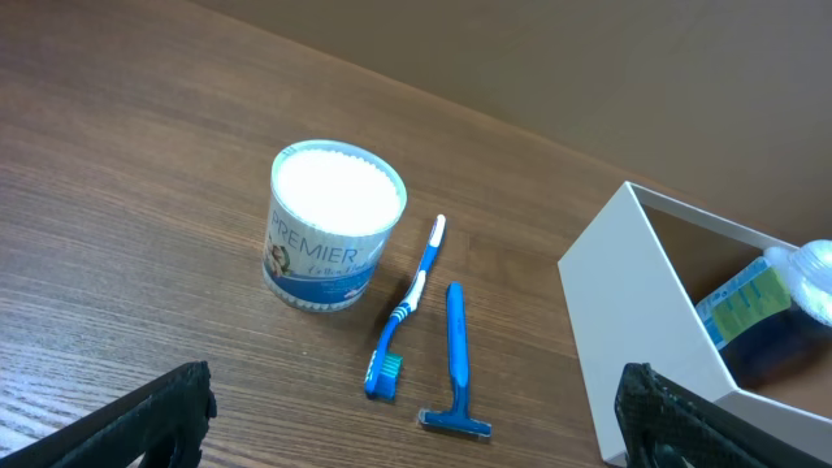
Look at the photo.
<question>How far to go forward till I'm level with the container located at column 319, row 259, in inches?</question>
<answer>About 5.4 in along the axis.</answer>
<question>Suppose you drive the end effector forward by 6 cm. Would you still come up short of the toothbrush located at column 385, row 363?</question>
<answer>Yep.</answer>
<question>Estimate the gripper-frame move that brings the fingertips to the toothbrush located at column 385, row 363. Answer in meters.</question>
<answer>Go 0.019 m left, 0.108 m down and 0.123 m forward.</answer>
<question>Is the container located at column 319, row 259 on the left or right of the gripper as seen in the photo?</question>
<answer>Should be left.</answer>
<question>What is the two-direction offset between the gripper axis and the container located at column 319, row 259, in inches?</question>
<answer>The alignment correction needed for the container located at column 319, row 259 in the gripper's frame is 2.2 in left and 1.8 in down.</answer>
